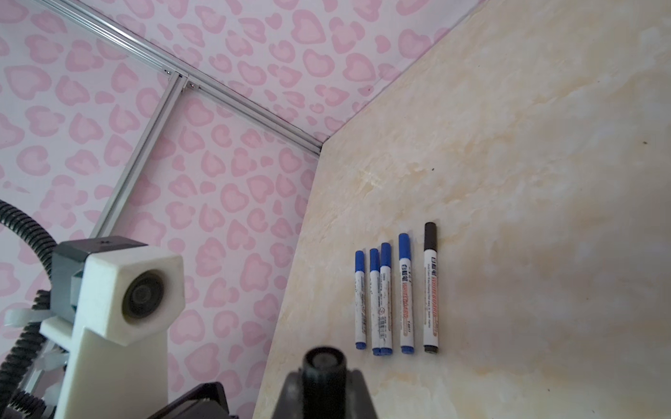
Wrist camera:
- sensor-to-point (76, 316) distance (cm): 11.9
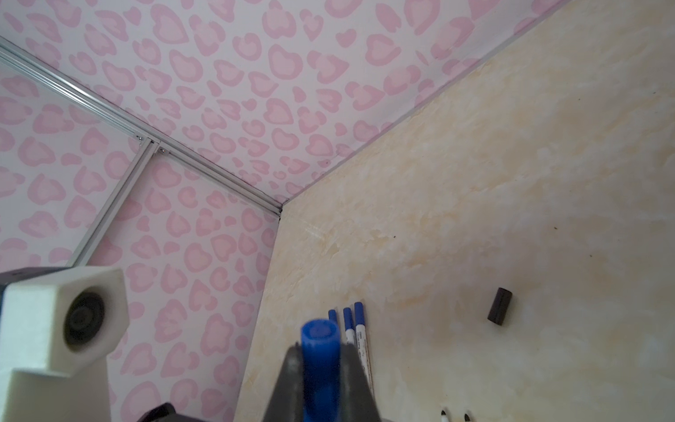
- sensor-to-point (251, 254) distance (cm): 87.6
